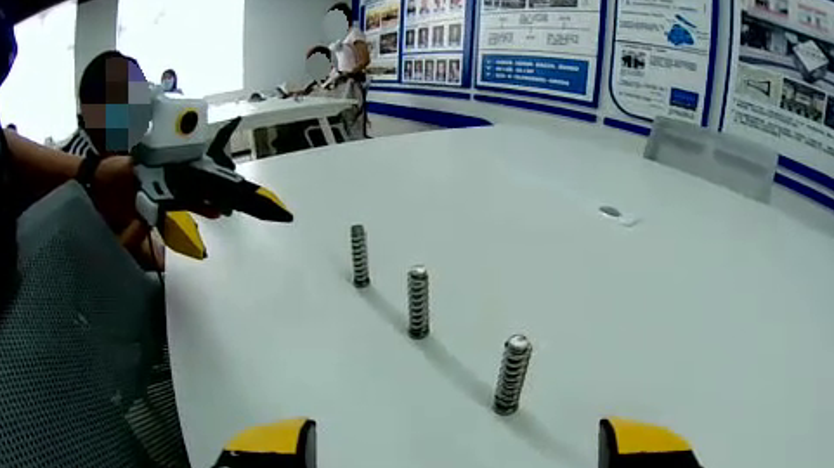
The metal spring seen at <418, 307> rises 5.6 centimetres from the table.
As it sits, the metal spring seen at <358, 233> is 5.5 centimetres tall.
